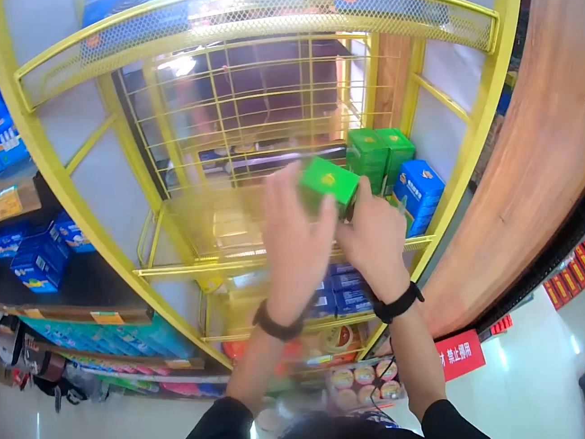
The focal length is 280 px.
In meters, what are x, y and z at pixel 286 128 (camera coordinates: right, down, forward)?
(-0.014, -0.201, 0.590)

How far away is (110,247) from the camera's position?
1.063 ft

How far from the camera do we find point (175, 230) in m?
0.55

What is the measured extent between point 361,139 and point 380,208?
14.2cm

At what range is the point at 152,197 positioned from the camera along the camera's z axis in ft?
1.51

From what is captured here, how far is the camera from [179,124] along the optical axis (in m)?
0.57

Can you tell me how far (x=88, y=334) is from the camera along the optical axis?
1.980ft

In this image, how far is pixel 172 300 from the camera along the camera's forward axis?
0.51 metres

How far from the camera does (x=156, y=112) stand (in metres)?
0.51

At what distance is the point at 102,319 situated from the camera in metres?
0.48

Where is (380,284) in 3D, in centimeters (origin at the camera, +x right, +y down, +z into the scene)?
(10.9, 8.1, 32.3)

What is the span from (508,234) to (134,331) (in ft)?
3.05

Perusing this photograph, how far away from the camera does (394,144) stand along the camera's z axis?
1.349 feet

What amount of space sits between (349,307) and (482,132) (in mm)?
473

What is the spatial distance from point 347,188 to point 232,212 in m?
0.64

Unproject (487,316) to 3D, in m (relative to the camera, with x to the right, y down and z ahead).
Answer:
(0.813, 0.414, 0.888)

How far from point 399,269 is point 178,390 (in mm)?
1307
